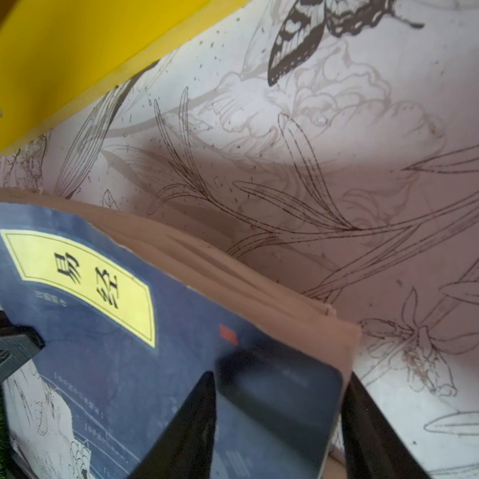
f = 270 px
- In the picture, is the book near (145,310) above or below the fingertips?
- The book near (145,310) appears above the fingertips in the picture.
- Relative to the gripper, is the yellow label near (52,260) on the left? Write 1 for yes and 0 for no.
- 1
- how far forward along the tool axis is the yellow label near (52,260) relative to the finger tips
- The yellow label near (52,260) is 51 mm ahead.
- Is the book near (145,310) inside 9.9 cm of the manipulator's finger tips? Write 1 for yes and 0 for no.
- 1
